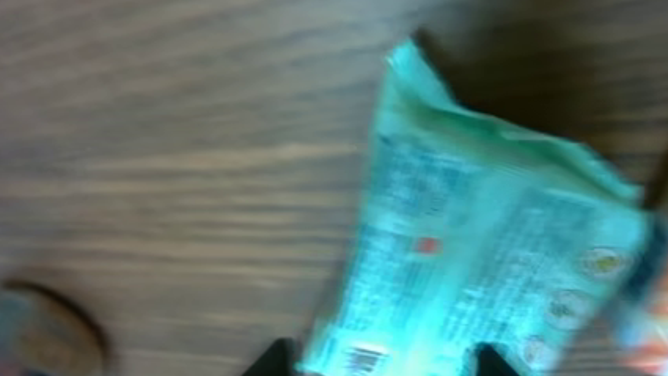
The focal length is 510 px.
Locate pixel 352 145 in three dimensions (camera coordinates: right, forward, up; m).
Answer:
(0.006, 0.158, 0.013)

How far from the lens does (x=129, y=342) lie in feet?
0.75

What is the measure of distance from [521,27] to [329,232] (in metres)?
0.09

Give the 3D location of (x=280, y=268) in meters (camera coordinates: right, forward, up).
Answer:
(-0.019, 0.188, -0.029)

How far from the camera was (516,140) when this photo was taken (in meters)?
0.12

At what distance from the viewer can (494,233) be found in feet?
0.40

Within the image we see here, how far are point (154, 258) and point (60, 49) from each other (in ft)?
0.26

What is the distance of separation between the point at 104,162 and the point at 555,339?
0.16 meters

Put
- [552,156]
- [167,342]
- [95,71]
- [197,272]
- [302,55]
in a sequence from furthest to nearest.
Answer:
[167,342], [197,272], [95,71], [302,55], [552,156]

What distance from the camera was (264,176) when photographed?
6.75 inches

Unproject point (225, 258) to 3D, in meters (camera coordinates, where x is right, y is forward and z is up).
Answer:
(-0.039, 0.192, -0.026)

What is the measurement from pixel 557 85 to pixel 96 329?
0.21 m

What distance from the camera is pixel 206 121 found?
0.549 feet

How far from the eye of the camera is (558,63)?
131 mm

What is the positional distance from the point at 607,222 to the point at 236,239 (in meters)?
0.12

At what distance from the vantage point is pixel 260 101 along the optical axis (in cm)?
15.9

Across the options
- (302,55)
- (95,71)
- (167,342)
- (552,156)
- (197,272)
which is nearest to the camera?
(552,156)

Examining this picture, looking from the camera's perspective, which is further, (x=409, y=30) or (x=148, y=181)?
(x=148, y=181)

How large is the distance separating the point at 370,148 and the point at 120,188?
3.67 inches

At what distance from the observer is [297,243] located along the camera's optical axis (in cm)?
18.0

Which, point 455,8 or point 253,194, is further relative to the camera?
point 253,194

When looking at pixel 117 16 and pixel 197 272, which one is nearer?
pixel 117 16

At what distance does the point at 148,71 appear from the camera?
6.48 inches
